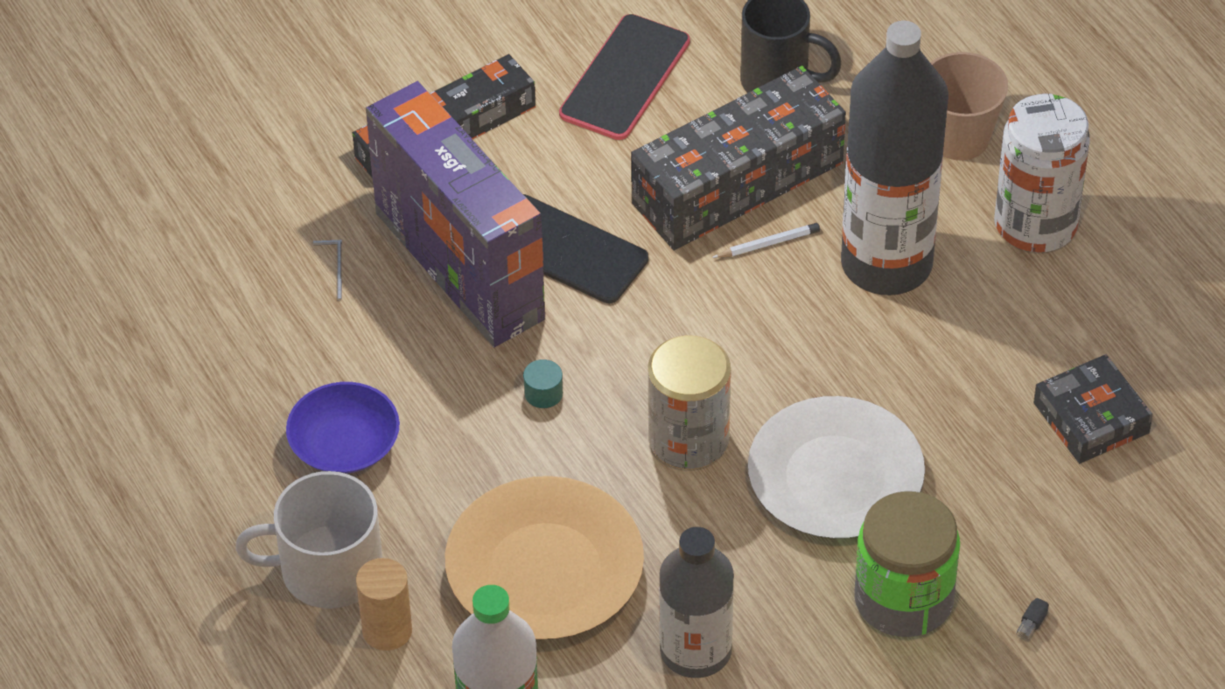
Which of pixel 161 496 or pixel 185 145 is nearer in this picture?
pixel 161 496

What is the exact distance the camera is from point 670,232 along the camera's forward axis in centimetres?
331.8

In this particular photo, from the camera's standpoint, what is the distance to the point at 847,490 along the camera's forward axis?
3.150 m

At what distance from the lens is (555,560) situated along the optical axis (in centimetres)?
310.6

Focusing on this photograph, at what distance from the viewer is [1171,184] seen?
3.379 meters

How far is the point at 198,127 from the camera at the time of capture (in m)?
3.443

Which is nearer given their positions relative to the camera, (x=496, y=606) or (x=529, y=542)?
(x=496, y=606)

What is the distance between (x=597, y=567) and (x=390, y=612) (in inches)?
7.98

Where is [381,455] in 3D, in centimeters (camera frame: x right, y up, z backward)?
(-20.8, -10.1, -315.4)

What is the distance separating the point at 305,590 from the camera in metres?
3.069

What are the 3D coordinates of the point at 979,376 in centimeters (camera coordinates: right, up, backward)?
(34.0, -3.0, -323.5)

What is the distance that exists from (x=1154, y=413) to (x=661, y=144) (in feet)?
1.736

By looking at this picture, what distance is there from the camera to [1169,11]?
352.4 cm

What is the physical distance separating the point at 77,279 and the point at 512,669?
2.341ft

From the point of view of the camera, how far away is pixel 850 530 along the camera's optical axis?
3.109 meters

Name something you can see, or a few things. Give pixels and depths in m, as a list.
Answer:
- phone (625,76): 3.467 m
- cylinder (384,603): 2.997 m

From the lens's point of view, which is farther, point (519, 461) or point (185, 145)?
point (185, 145)

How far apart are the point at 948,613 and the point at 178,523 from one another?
2.274 feet
